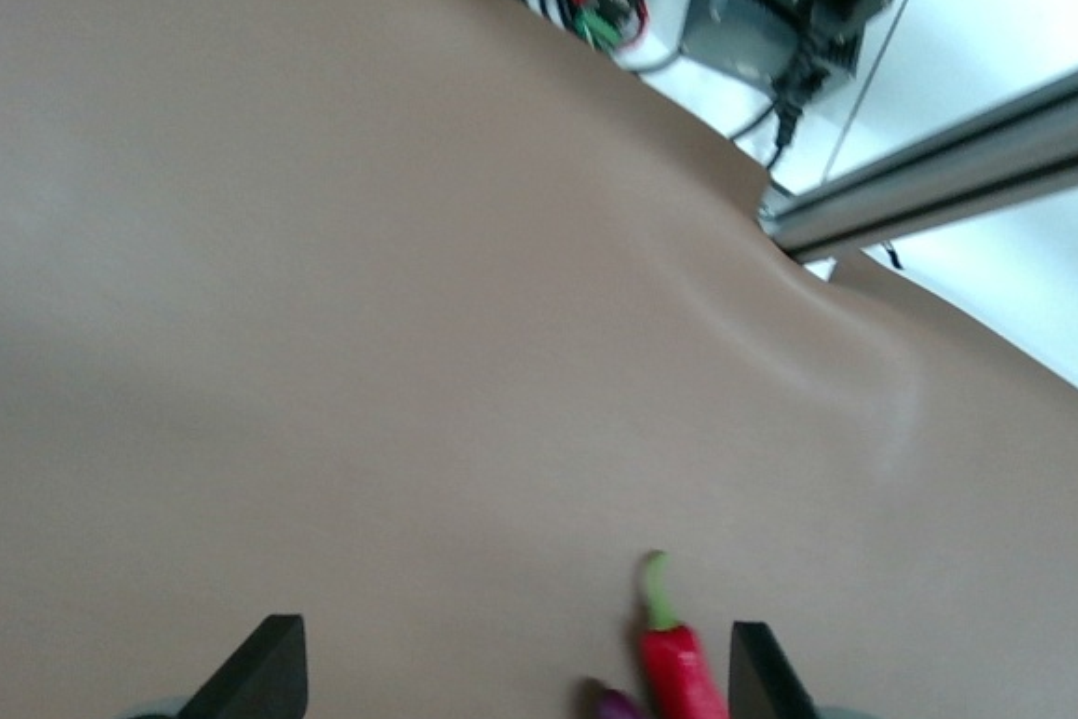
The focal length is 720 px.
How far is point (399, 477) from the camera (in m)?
0.46
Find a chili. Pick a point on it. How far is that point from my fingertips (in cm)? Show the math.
Where the fingertips would meet: pixel (519, 662), depth ≈ 16.4 cm
Chili: pixel (693, 706), depth ≈ 47.7 cm
Ahead = object depth − fingertip depth = 47.7 − 16.4 = 31.3 cm
Right of the fingertips ≈ 9.6 cm
Down from the fingertips ≈ 14.8 cm
Distance = √(ahead² + right² + down²) = √(31.3² + 9.6² + 14.8²) = 35.9 cm
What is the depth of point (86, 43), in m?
0.41
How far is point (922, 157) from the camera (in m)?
0.40
